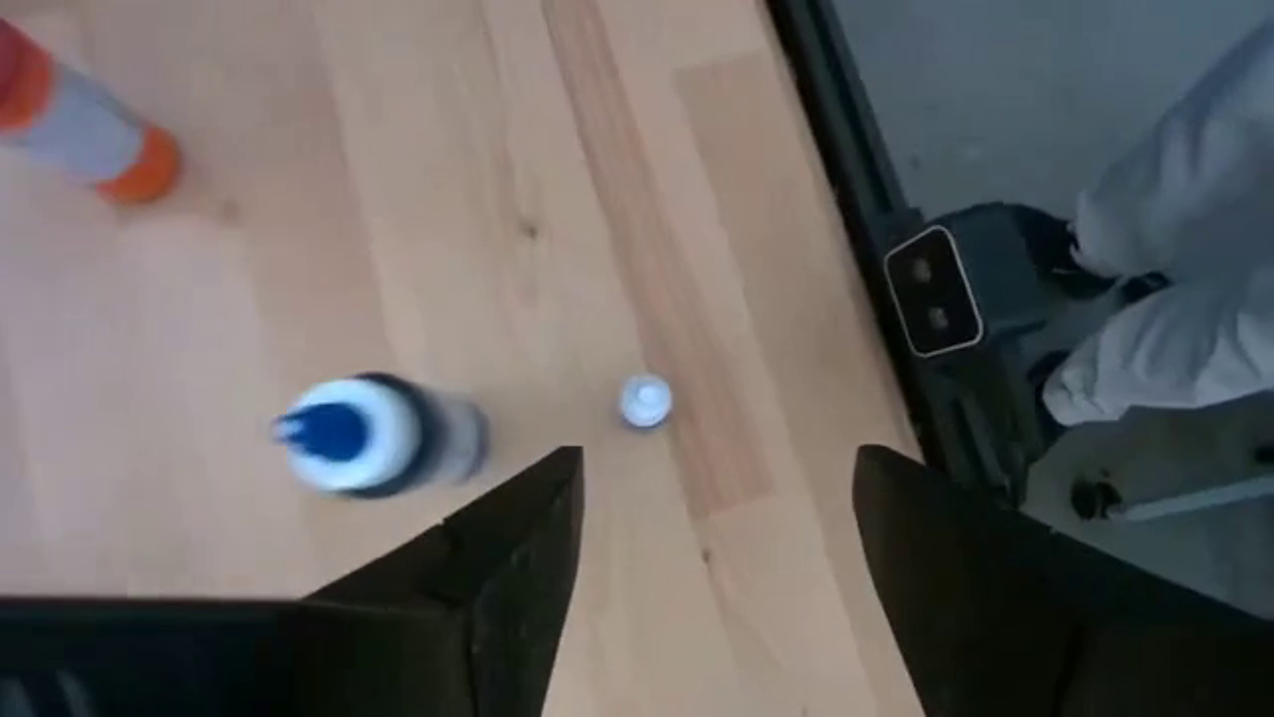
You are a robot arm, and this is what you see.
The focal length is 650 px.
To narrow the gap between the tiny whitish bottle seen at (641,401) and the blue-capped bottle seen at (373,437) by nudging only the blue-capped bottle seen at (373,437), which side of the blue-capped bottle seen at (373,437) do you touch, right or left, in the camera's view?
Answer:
left
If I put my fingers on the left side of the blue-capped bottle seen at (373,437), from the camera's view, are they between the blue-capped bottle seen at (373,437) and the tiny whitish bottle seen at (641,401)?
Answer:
no
